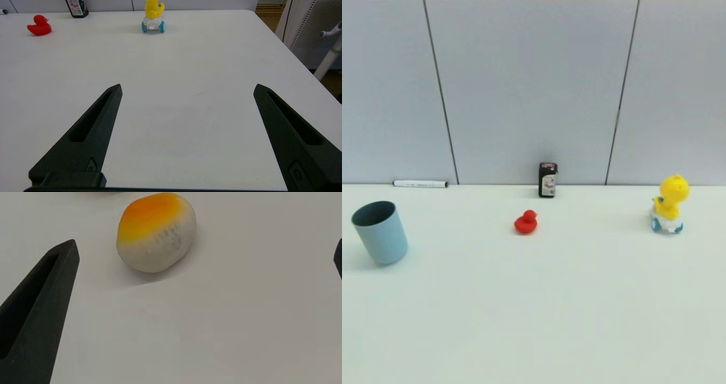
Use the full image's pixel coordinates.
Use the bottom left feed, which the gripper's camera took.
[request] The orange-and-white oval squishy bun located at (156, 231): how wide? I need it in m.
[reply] 0.058
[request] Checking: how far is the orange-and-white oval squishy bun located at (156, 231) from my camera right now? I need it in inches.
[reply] 9.4
